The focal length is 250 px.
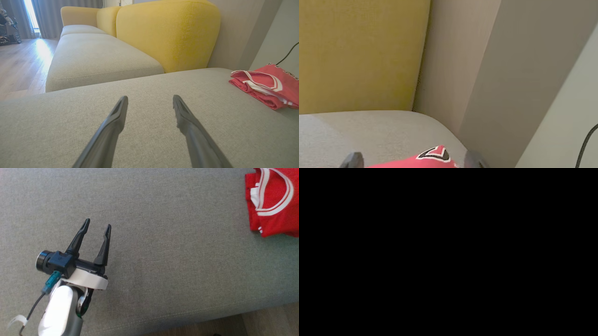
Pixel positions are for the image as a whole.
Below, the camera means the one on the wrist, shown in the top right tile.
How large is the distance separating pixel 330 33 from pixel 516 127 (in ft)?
1.474

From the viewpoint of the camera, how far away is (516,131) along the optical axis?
0.624 meters

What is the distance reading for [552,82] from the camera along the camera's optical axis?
0.583 metres

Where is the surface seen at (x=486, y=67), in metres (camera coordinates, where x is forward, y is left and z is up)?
(0.463, -0.064, 0.026)

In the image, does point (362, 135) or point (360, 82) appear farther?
point (360, 82)

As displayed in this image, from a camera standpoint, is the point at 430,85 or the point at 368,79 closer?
the point at 368,79

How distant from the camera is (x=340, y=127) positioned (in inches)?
14.71

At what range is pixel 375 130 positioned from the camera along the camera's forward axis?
1.282ft

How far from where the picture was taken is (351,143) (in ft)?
1.120

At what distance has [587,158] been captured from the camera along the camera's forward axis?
555mm

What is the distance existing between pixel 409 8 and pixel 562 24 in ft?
0.907

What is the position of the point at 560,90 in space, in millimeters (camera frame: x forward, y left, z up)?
(613, -249, -18)

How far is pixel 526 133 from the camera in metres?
0.651

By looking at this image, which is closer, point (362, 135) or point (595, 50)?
point (362, 135)

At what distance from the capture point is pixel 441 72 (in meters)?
0.541

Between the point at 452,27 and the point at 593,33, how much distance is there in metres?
0.276

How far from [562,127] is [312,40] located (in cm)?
55.7
